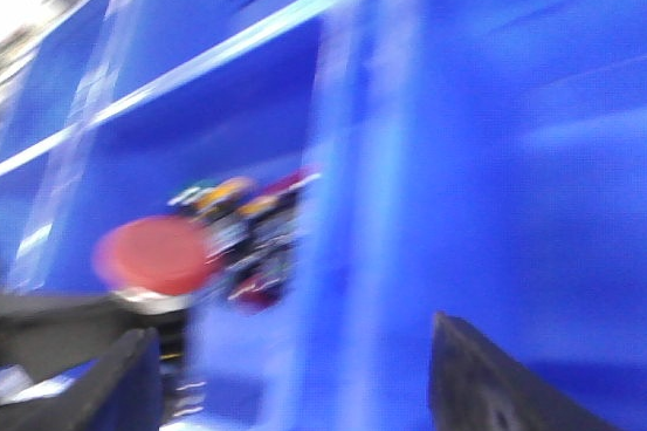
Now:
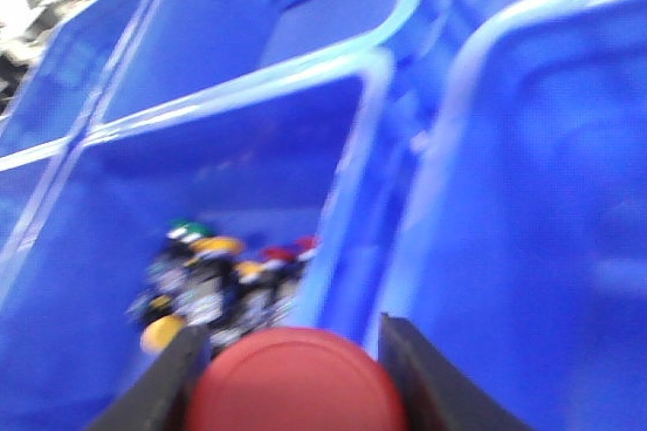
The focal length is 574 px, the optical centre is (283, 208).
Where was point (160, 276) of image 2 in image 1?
hidden
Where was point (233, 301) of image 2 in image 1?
[247, 230]
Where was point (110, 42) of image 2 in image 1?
[95, 48]
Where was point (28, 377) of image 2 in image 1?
hidden
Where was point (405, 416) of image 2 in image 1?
on the gripper
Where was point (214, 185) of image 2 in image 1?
[220, 141]
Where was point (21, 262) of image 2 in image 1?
[60, 227]
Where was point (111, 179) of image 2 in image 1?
[126, 151]
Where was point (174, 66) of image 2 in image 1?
[167, 49]
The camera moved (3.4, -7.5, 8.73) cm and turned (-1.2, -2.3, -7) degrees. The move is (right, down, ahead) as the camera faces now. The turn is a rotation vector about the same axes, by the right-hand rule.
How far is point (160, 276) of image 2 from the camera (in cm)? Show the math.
In image 1: hidden, so can't triangulate
Estimated depth ≈ 62.1 cm
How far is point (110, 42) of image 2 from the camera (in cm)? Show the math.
In image 1: (95, 48)
Lens distortion: small
Without the rotation = (95, 48) rotated by (1.2, 2.3, 7) degrees = (140, 17)
Shift in x = 140 - 110 = 30 px
Pixels from centre = 140 - 283 = -143 px
Depth = (focal length × move right - pixels from centre × move ahead) / shift = (574 × 3.4 - (-143) × 8.73) / 30 = (1951.6 - (-1248.39)) / 30 = 3199.99 / 30 = 106.7 cm
